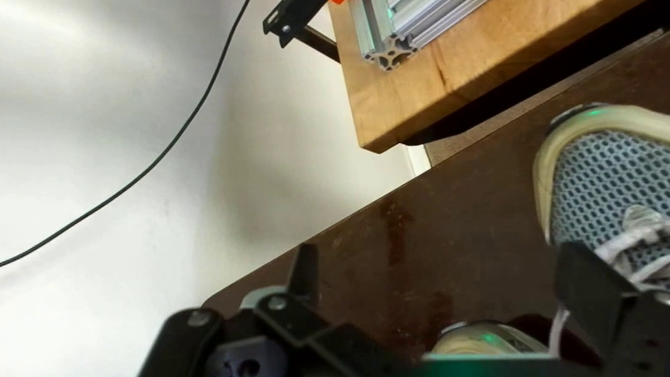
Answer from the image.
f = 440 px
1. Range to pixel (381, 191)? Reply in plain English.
The z-distance from the camera to pixel (381, 191) is 43.3 in.
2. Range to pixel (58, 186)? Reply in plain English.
The z-distance from the camera to pixel (58, 186) is 22.1 in.
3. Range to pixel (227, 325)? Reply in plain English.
The z-distance from the camera to pixel (227, 325) is 4.5 in.
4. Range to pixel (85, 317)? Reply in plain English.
The z-distance from the camera to pixel (85, 317) is 20.2 in.
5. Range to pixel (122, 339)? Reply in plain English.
The z-distance from the camera to pixel (122, 339) is 20.9 in.
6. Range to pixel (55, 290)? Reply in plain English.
The z-distance from the camera to pixel (55, 290) is 19.8 in.
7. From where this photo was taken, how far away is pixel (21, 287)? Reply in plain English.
The depth of pixel (21, 287) is 19.0 in.
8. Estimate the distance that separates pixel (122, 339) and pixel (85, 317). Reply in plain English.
The distance of pixel (122, 339) from pixel (85, 317) is about 1.9 in.
